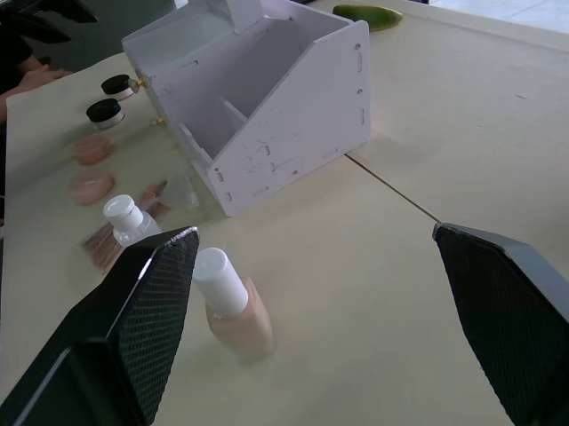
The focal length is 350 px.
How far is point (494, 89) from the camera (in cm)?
42.7
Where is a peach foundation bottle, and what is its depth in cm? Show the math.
Location: (237, 315)
Endpoints: (207, 316), (256, 291)
Size in the image = √((256 − 207)² + (316 − 291)²) = 55 px
Physical size ≈ 3.5 cm
Depth = focal length × physical size ÷ size in the image = 350 × 3.5 ÷ 55 = 22.3 cm
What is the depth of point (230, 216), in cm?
36.8
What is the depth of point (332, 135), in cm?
37.3
